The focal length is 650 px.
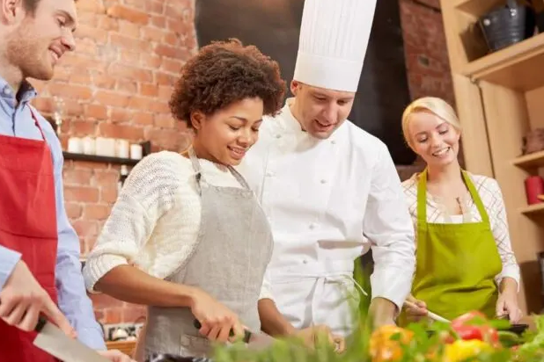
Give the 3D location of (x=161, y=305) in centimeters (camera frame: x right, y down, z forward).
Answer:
(-19, 22, 115)

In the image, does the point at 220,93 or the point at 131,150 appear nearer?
the point at 220,93

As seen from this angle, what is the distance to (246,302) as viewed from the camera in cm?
131

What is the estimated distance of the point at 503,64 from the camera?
3195 millimetres

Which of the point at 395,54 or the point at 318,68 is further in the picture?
the point at 395,54

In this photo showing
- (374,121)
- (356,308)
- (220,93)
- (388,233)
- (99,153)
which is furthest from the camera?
(374,121)

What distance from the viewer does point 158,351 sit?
48.2 inches

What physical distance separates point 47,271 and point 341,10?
105 cm

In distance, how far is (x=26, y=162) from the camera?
3.78 ft

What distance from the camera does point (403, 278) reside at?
1.59 m

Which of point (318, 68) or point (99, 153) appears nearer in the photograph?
point (318, 68)

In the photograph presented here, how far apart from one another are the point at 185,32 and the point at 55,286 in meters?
2.69

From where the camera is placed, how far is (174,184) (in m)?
1.27

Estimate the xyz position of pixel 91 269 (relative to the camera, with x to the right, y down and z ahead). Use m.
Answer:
(-0.32, 0.16, 1.17)

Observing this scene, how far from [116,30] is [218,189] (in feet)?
7.91

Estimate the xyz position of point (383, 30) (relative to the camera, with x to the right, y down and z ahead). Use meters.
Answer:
(0.75, -1.01, 4.39)

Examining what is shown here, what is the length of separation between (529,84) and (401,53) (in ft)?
3.80

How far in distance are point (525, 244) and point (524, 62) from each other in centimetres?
88

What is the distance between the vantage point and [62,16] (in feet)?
4.11

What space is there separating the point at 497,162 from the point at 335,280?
203cm

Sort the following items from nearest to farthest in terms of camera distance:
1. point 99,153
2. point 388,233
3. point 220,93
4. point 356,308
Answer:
point 356,308 → point 220,93 → point 388,233 → point 99,153

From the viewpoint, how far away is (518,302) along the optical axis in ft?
10.0

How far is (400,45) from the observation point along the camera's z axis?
4441 millimetres
